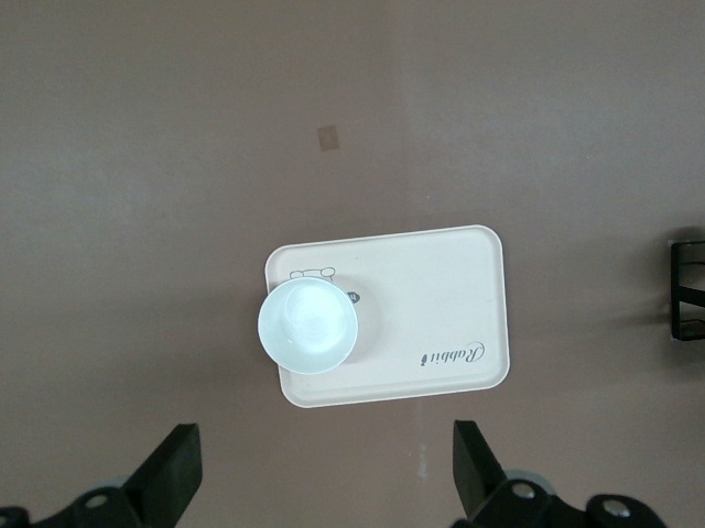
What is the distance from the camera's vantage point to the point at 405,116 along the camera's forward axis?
534mm

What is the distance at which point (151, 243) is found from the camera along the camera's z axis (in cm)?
55.6

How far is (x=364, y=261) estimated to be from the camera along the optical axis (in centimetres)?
55.7

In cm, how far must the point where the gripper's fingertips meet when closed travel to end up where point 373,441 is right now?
46.1

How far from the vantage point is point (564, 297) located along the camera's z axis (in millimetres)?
563

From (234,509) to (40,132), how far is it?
56.9cm

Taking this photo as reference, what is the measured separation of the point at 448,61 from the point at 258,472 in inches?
23.74

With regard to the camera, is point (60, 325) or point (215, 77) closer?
point (215, 77)

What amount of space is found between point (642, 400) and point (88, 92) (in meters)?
0.83

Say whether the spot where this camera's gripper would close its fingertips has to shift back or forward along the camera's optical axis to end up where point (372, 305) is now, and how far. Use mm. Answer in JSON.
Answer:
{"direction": "forward", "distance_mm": 400}

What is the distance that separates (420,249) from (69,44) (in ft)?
1.66

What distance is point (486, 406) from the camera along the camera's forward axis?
582 millimetres

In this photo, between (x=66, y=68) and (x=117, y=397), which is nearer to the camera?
(x=66, y=68)

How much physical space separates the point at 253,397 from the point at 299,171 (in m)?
0.31

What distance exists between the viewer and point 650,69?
52.6 cm

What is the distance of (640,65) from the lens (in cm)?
52.5

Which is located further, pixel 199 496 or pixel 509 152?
pixel 199 496

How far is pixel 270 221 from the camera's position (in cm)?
55.2

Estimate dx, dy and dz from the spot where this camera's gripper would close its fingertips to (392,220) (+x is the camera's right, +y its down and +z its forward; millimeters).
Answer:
(58, -125, 387)

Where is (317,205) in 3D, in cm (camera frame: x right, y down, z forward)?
(-4.9, -8.2, 54.9)

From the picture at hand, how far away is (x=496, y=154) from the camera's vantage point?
0.54 metres

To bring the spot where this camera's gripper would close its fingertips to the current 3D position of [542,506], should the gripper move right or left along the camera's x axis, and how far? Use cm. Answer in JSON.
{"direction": "right", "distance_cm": 5.4}

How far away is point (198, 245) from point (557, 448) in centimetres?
56.2

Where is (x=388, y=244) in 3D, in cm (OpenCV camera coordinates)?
(4.2, -3.1, 55.4)

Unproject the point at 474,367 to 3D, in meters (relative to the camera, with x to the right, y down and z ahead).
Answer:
(0.159, 0.133, 0.573)
